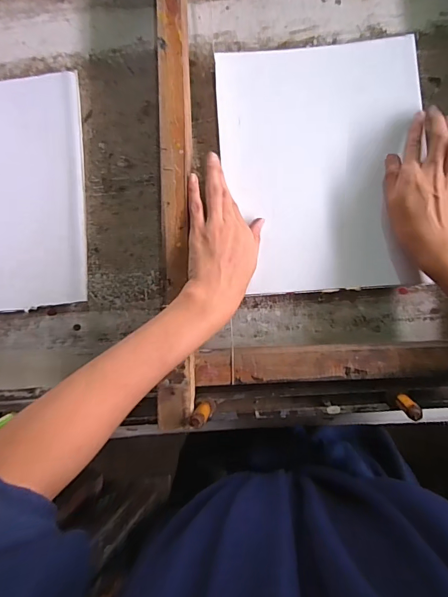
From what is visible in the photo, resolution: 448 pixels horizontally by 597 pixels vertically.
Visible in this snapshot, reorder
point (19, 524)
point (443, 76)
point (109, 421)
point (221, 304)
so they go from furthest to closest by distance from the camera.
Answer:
point (443, 76) > point (221, 304) > point (109, 421) > point (19, 524)

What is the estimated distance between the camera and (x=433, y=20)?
0.392 meters

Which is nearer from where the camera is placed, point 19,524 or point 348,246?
point 19,524

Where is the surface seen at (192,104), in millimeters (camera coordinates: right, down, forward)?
(-35, -228, 422)

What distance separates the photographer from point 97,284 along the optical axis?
0.443 metres

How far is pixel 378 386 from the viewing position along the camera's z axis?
38.1cm

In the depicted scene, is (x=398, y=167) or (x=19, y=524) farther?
(x=398, y=167)

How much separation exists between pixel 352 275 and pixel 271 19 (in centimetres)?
31.8

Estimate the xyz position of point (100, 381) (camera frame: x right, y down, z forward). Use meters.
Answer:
(-0.090, 0.057, 0.309)

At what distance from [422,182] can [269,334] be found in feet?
0.725

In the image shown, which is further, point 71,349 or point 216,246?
point 71,349

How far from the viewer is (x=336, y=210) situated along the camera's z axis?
397mm

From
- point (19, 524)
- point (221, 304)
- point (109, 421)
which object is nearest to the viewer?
point (19, 524)

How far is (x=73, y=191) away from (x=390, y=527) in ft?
1.337

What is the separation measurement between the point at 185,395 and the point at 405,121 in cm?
35.8

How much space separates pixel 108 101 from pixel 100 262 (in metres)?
0.191

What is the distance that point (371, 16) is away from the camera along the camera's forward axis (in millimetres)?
398

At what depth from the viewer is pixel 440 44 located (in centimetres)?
38.7

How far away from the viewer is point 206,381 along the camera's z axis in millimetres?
381

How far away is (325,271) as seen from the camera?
40.1cm

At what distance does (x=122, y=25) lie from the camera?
1.417 feet

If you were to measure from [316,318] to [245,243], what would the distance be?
0.118m

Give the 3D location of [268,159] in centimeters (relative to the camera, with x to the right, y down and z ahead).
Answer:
(5.1, -15.8, 41.0)
